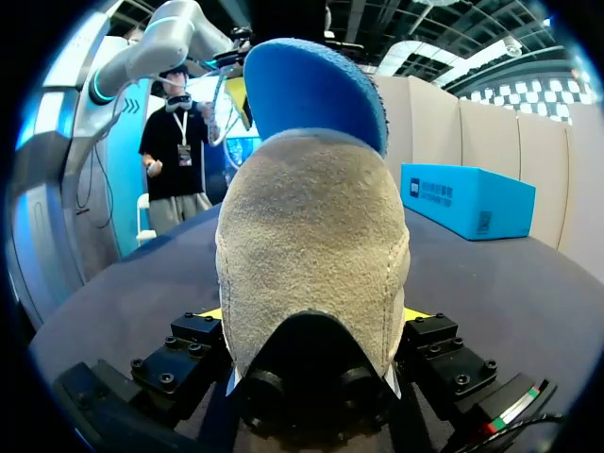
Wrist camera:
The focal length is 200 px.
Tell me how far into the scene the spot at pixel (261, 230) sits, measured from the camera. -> 6.2 centimeters
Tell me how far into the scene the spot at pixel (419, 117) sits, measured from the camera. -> 143.1 centimeters
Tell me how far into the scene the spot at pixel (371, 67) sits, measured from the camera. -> 276.8 centimeters
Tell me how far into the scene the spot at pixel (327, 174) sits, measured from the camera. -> 6.2 centimeters
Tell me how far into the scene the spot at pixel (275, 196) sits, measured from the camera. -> 6.2 centimeters
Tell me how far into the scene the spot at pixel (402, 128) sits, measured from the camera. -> 150.6 centimeters
